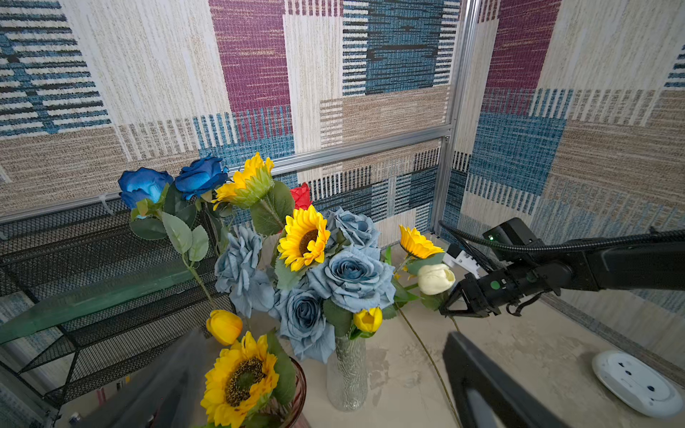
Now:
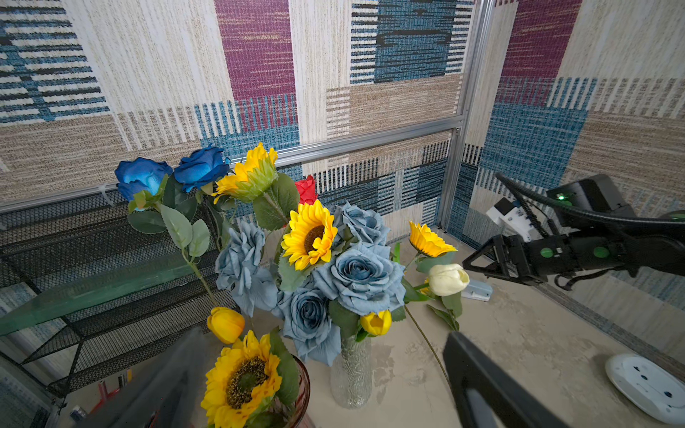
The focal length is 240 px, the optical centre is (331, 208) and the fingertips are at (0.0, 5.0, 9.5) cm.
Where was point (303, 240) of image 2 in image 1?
[298, 243]
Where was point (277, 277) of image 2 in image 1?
[274, 279]
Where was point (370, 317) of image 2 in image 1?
[362, 314]
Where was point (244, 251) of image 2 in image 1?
[242, 255]
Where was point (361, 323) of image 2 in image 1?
[354, 321]
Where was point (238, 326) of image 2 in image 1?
[236, 328]
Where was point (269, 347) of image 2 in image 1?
[267, 346]
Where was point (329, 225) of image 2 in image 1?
[322, 229]
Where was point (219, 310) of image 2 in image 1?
[218, 312]
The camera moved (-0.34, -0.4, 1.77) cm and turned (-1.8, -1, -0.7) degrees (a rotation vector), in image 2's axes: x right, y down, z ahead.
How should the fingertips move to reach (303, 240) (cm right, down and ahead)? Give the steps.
In image 1: (298, 243)
Lens distortion: small
With the camera's turn undone = (298, 243) rotated by (1.8, 1, 0.7) degrees = (302, 235)
Parallax in y = 235 - 240 = -5 px, too small to triangulate
Depth ≈ 27.9 cm
Right of the camera ≈ -3.3 cm
Down from the camera ≈ 3.5 cm
Offset = (right, down, depth) - fingertips = (-3.3, 3.5, 27.9) - (0.0, 5.0, 9.5) = (-3.3, -1.5, 18.4) cm
Is that point where the fingertips would close? no
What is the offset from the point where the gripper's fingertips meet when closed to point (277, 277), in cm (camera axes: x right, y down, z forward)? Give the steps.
In image 1: (274, 279)
Lens distortion: small
With the camera's turn undone = (274, 279) rotated by (1.8, 1, 0.7) degrees = (278, 270)
Parallax in y = 270 - 277 = -7 px, too small to triangulate
Depth ≈ 28.8 cm
Right of the camera ≈ -6.5 cm
Down from the camera ≈ 7.8 cm
Offset = (right, down, depth) - fingertips = (-6.5, 7.8, 28.8) - (0.0, 5.0, 9.5) = (-6.5, 2.8, 19.3) cm
Is that point where the fingertips would close? no
